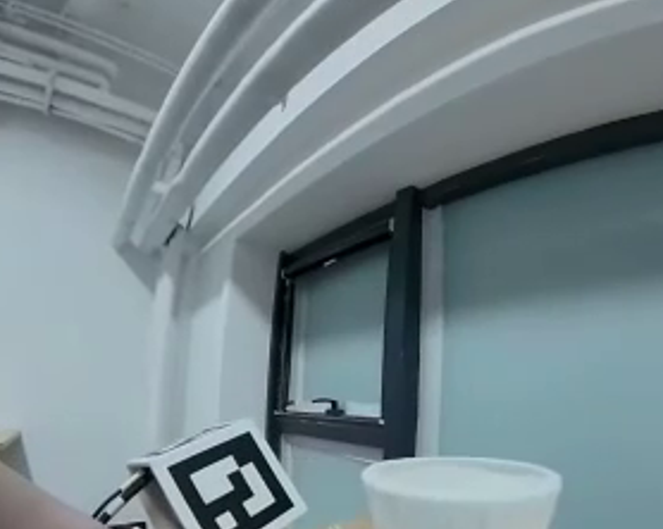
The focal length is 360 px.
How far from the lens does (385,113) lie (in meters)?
1.21

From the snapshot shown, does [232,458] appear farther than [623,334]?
No

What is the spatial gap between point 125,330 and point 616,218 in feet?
9.11

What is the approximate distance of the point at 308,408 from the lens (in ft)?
5.26

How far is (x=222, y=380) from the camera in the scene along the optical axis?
1728mm

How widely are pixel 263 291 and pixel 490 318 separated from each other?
126.7 centimetres

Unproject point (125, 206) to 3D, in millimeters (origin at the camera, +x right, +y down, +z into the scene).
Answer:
(-1157, -371, 2110)

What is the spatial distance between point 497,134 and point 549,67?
276mm

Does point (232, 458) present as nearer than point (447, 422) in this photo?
Yes

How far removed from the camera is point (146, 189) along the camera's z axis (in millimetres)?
1938

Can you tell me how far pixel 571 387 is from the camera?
749 millimetres

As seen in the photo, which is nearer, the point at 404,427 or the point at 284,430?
the point at 404,427

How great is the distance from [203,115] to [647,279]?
179.9cm

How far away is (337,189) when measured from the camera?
1460 millimetres

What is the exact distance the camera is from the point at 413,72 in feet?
3.77

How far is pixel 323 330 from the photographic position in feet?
5.64

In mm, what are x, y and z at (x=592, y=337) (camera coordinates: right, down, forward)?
(654, 148, 751)

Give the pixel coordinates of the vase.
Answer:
(461, 508)
